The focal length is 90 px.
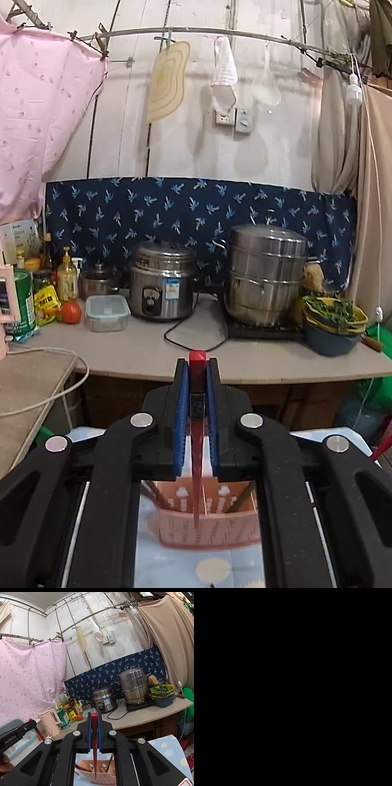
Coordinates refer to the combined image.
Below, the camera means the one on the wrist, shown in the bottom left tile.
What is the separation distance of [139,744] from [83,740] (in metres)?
0.048

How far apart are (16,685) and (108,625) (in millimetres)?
1211

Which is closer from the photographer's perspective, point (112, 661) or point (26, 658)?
point (26, 658)

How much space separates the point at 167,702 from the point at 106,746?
2.611 feet

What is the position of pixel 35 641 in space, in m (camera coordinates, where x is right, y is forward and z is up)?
(-0.883, 1.004, 0.705)

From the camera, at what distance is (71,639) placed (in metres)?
1.308

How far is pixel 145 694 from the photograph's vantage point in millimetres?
789

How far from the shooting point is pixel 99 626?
116.2 cm

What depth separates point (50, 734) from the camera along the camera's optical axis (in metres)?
0.710

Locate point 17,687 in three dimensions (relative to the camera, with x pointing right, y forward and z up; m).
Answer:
(-0.745, 0.624, 0.019)

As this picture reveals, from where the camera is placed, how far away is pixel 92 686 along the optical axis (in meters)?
1.284

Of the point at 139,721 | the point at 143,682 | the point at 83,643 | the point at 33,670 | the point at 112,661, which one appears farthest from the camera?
the point at 112,661

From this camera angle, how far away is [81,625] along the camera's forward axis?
1221mm

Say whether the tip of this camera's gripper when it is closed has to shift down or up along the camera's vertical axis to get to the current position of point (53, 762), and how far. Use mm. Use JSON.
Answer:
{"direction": "down", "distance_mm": 18}

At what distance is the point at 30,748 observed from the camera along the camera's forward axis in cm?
35.5

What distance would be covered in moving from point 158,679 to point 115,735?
1.129m

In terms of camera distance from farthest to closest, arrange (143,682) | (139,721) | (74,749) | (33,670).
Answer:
(33,670), (143,682), (139,721), (74,749)

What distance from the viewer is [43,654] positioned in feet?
3.390

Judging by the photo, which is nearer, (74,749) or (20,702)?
(74,749)

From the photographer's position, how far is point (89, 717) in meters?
0.105

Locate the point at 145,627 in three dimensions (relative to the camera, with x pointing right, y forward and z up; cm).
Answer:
(61.3, 85.6, 77.6)

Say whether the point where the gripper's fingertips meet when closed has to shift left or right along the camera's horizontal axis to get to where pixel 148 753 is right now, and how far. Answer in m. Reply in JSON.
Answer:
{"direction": "right", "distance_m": 0.043}

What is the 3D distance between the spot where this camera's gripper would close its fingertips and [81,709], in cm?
111.7

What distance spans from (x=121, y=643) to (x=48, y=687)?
45.57 inches

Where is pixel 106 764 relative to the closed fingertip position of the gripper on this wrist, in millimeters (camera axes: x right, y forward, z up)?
(43, 146, -256)

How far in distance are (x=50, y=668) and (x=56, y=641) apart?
460 millimetres

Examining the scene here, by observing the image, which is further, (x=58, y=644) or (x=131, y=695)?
(x=58, y=644)
